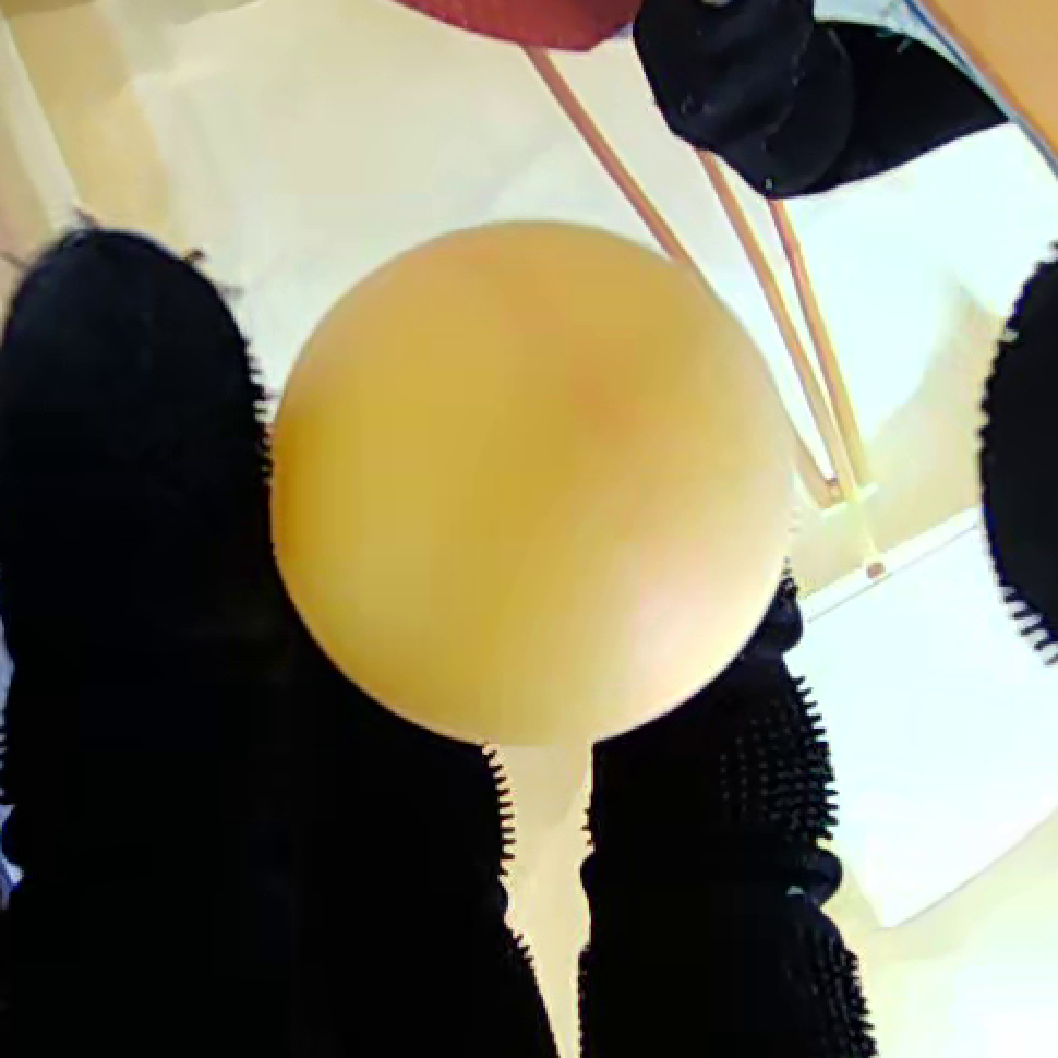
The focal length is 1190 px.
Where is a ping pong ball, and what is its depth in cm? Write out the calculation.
Location: (531, 422)
Endpoints: (532, 223), (532, 744)
Size in the image = 744 - 223 = 521 px
Actual size ≈ 4.2 cm
Distance = focal length × actual size / size in the image = 1190 × 4.2 / 521 = 9.6 cm
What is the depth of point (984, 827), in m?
0.624
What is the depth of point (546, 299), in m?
0.093
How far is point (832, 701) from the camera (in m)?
0.598
